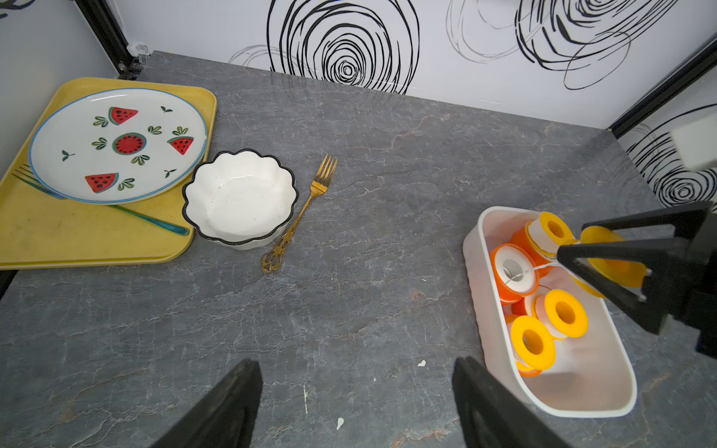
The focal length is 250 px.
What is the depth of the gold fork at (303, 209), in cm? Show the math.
True span ≈ 22.0 cm
Opposite edges: (265, 272), (336, 158)
Span in pixels = √((336 − 265)² + (272 − 158)²) = 134 px
Depth = focal length × true span / span in pixels = 250 × 22.0 / 134 = 41.0 cm
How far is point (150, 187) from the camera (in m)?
0.342
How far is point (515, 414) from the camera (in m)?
0.064
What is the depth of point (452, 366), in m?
0.324
